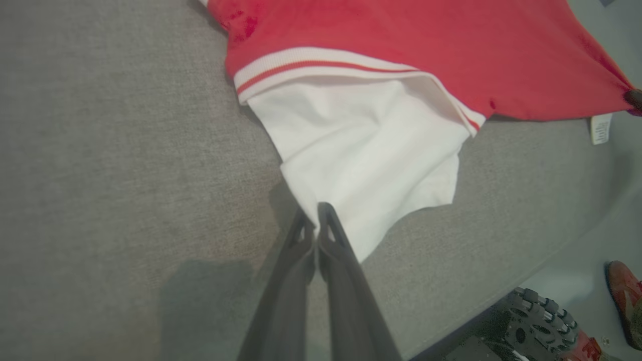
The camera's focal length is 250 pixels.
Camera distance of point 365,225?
4.8 inches
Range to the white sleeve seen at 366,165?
5.1 inches
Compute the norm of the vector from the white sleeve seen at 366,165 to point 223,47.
3.9 inches
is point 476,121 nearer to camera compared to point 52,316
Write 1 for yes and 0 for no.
0
